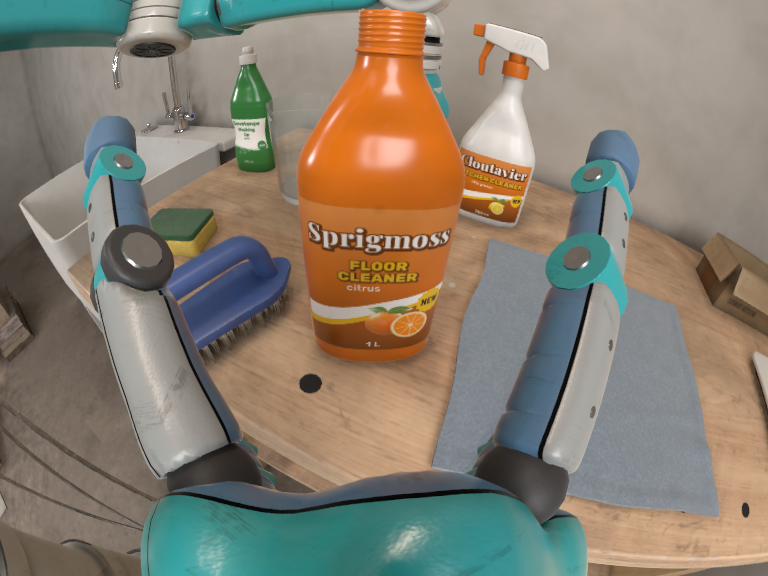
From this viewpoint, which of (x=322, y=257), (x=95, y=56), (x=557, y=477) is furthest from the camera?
(x=95, y=56)

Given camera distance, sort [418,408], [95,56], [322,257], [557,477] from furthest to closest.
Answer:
[95,56] > [418,408] > [322,257] > [557,477]

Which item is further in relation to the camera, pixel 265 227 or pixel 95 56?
pixel 95 56

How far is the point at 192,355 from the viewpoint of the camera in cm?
4.7

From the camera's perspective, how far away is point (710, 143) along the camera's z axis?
14.40 inches

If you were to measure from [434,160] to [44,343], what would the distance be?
2.160 meters

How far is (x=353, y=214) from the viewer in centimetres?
17.3

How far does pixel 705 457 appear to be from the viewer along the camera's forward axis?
7.27 inches

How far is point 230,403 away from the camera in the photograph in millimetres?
233

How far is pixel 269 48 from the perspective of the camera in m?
0.628

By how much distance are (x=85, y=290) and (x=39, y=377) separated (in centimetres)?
158.5

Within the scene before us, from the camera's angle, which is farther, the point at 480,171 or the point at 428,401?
the point at 480,171

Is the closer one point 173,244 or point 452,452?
point 452,452

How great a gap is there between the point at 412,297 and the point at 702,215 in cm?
70.3

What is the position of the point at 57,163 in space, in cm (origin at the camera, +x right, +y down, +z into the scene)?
(-279.8, -106.7, 170.0)

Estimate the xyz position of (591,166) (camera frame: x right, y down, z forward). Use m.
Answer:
(0.053, -0.031, 0.070)

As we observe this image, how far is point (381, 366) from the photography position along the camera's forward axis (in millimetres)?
272

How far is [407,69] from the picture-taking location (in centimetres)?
13.4

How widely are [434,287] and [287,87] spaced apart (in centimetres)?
72.6

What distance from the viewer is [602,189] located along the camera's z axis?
0.063 metres

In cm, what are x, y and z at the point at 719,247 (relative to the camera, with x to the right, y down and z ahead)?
(58.0, -7.0, 35.9)

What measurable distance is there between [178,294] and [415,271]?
6.75 inches

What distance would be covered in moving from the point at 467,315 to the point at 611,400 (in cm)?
16.7
